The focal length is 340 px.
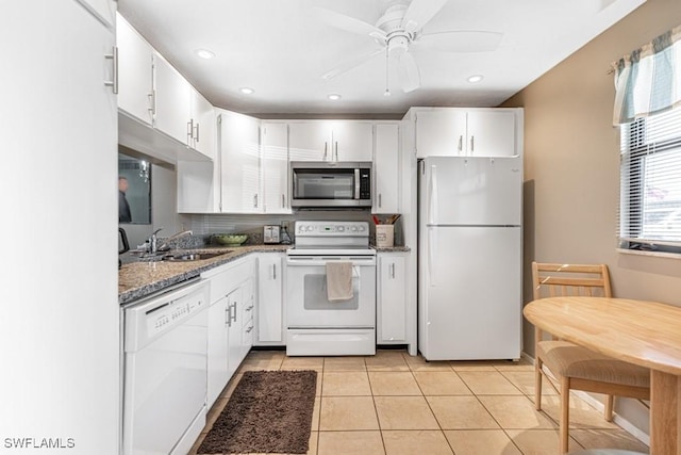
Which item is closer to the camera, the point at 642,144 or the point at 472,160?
the point at 642,144

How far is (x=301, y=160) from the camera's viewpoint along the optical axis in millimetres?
3443

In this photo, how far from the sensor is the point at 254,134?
3396 mm

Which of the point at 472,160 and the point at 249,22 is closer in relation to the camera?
the point at 249,22

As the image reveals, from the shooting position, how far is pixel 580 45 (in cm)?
230

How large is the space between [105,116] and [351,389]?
222cm

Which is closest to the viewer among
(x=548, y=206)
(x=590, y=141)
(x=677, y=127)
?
(x=677, y=127)

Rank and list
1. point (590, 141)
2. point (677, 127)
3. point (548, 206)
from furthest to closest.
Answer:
point (548, 206)
point (590, 141)
point (677, 127)

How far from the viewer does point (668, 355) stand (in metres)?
1.03

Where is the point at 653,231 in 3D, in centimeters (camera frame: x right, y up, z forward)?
(170, -2, 183)

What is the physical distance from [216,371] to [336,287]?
1.21m

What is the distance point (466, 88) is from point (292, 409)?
2961 millimetres

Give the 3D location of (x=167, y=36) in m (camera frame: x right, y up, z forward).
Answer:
(-1.13, 1.24, 2.21)

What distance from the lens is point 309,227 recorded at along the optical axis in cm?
346

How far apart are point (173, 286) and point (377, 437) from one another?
1374mm

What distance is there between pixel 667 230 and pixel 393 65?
1.93 meters

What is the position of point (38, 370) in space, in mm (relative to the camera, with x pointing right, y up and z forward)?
(-718, -339, 806)

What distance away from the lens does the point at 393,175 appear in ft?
11.3

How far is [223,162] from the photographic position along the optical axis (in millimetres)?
3256

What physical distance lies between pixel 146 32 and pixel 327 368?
2.74m

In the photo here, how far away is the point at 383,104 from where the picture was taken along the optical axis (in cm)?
346

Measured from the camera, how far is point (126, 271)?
1.69m
